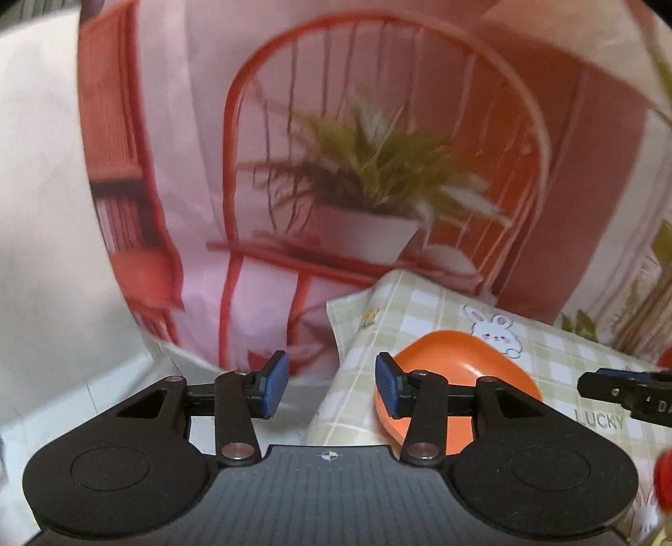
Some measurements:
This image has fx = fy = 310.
Query: camera to the point at [84, 227] distance pls
(Unit: centimeters) Leave out the unit.
Result: 55.7
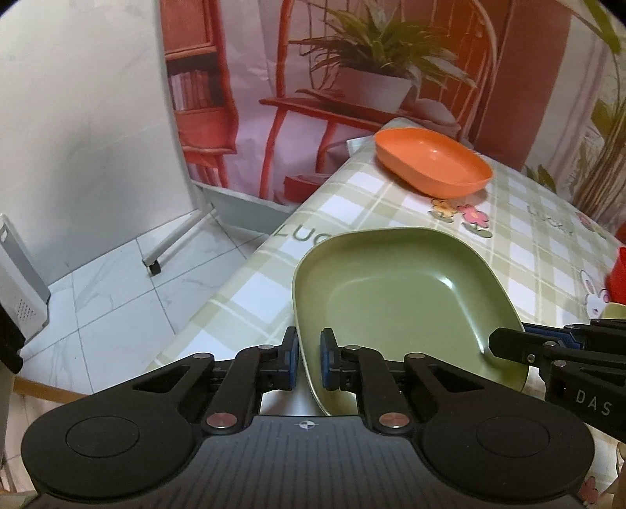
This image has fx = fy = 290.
Query: camera to the point at [140, 207] distance pls
(Unit: centimeters) Leave out the unit.
Result: 87.3
